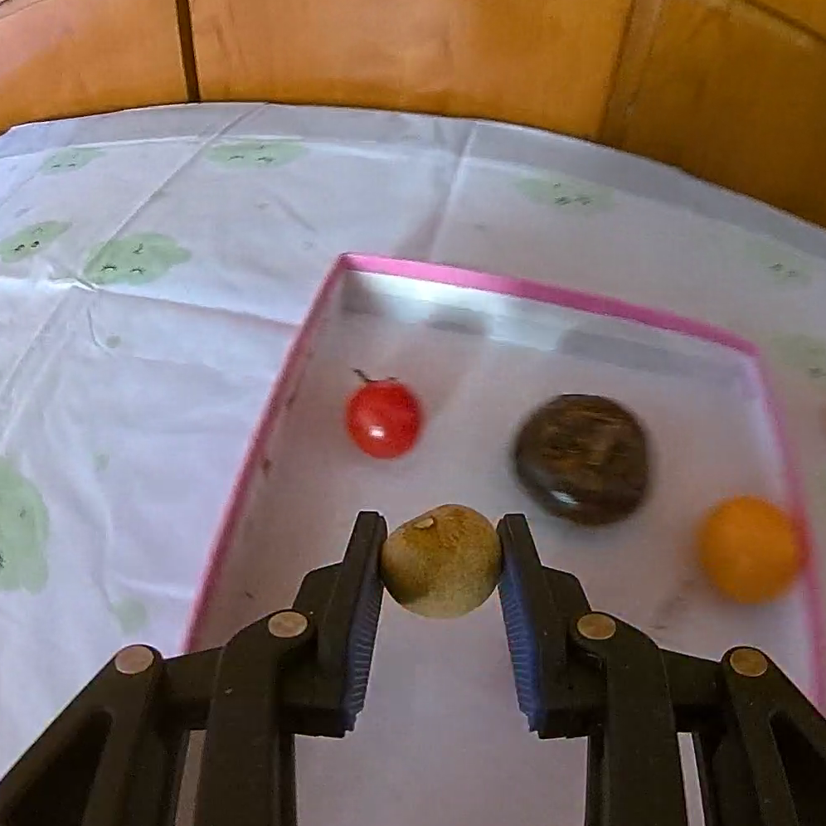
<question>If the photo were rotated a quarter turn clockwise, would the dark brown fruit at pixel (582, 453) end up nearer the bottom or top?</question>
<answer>Bottom.</answer>
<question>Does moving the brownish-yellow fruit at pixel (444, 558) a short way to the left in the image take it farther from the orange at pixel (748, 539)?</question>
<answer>Yes.</answer>
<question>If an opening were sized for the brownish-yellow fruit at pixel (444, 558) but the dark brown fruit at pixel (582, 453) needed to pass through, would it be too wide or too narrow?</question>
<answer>Too narrow.</answer>
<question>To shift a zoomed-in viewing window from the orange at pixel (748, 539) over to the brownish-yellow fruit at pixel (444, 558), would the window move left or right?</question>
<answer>Left.</answer>
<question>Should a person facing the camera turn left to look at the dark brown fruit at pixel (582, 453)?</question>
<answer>Yes.</answer>
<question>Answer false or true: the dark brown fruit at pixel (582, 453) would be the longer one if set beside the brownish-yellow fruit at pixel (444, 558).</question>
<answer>True.</answer>
